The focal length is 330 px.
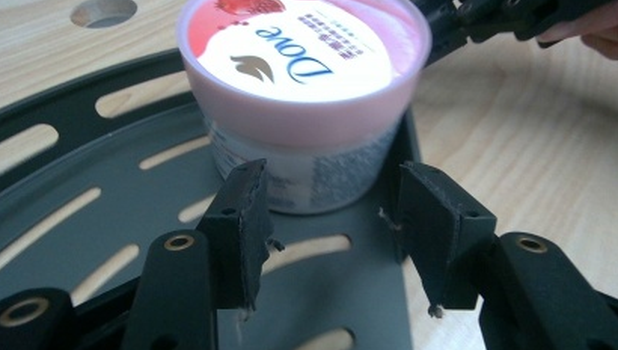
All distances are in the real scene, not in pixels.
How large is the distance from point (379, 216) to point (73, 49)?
239 mm

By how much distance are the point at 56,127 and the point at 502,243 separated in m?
0.185

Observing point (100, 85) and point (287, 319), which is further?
point (100, 85)

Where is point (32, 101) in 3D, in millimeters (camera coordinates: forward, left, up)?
(140, 121, 32)

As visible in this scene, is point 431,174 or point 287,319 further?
point 287,319

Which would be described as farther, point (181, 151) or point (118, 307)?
point (181, 151)

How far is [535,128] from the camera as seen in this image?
20.3cm

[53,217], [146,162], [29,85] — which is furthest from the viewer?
[29,85]

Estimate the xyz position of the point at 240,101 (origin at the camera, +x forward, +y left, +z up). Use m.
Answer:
(0.107, 0.022, 0.024)

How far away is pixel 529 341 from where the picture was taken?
0.174 ft

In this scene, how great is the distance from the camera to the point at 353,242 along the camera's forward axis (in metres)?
0.150

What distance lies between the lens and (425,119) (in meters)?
0.202

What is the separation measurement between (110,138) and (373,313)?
15.8cm

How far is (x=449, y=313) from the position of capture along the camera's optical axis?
135mm

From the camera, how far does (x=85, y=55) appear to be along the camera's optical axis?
0.222m

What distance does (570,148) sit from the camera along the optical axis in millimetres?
194

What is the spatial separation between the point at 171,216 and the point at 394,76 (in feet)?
0.377

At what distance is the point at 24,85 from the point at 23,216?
107 millimetres

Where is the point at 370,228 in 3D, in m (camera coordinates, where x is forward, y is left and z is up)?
(0.154, -0.029, -0.025)

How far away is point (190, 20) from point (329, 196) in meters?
0.090

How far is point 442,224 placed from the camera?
0.079m

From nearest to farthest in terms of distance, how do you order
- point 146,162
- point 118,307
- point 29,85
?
point 118,307, point 146,162, point 29,85

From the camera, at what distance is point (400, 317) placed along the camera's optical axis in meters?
0.132
